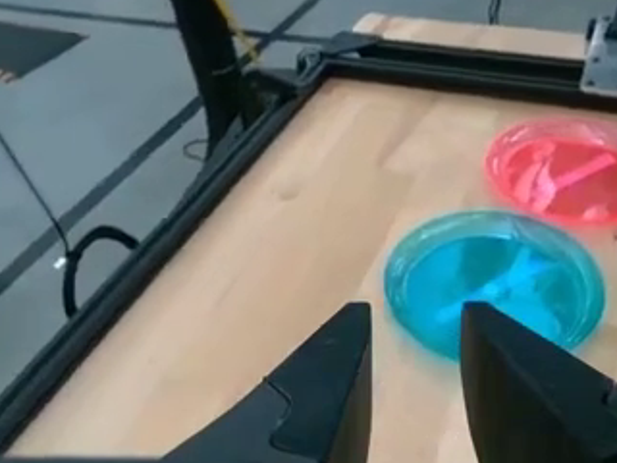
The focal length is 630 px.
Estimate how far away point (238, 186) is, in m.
0.59
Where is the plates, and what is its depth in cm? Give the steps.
Pixel: (494, 280)
Edges: (385, 293), (600, 272)
Size in the image = √((600 − 385)² + (293 − 272)²) = 216 px
Actual size ≈ 16.3 cm
Depth = focal length × actual size ÷ size in the image = 630 × 16.3 ÷ 216 = 47.5 cm
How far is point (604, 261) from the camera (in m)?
0.48
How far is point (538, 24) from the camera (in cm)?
305.7
